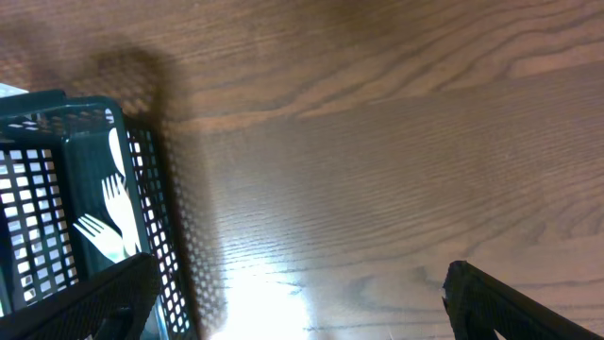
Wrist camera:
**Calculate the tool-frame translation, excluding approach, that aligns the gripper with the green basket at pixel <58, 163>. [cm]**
24.9 centimeters to the left / 5.3 centimeters down

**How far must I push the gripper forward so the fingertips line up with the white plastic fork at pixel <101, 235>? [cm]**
18.4 centimeters

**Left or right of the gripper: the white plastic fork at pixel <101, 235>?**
left

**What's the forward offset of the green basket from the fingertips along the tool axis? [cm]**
21.1 centimeters

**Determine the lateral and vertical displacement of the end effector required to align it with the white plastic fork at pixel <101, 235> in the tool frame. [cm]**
20.6 centimeters to the left / 12.2 centimeters down

